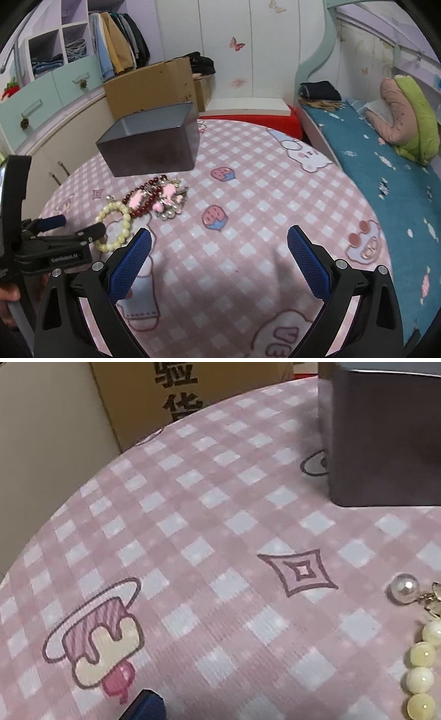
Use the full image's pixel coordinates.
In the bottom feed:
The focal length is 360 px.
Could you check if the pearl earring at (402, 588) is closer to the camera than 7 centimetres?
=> No
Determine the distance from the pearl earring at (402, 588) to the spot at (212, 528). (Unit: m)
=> Around 0.090 metres
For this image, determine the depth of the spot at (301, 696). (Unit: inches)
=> Around 4.3 inches
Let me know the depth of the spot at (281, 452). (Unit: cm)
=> Around 20.1 centimetres
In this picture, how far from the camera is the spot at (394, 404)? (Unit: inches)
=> Around 4.7 inches
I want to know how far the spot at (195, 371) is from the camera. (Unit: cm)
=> Around 77.2 centimetres
